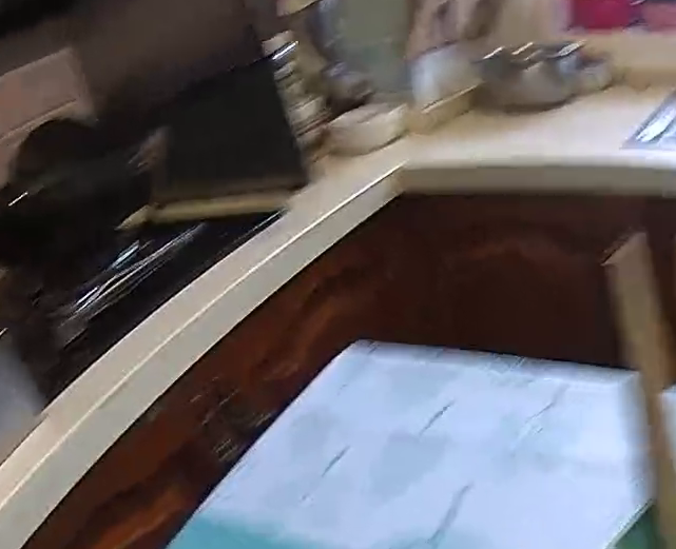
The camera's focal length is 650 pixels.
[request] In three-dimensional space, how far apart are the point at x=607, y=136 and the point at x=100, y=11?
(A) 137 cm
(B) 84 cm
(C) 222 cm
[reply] B
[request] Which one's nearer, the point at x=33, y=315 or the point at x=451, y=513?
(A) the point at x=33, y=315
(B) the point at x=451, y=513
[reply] B
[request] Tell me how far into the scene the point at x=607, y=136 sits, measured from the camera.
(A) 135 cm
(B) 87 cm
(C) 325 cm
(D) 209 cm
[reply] B
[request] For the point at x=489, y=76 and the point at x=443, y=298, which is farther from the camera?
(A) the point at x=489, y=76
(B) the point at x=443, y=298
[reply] A
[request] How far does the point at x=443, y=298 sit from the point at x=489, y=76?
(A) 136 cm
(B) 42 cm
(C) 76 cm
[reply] B
